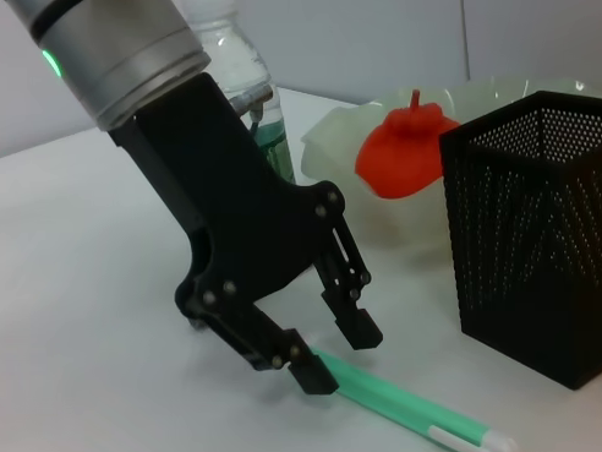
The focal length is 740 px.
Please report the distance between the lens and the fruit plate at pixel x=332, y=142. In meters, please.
Roughly 0.544 m
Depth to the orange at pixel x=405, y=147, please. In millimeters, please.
Roughly 489 mm
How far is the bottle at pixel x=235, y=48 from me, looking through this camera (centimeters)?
Roughly 44.5 cm
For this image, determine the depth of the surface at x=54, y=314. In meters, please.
Roughly 0.484 m
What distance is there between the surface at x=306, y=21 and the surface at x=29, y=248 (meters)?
Roughly 0.389 m
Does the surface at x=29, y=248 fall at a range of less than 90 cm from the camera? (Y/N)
Y
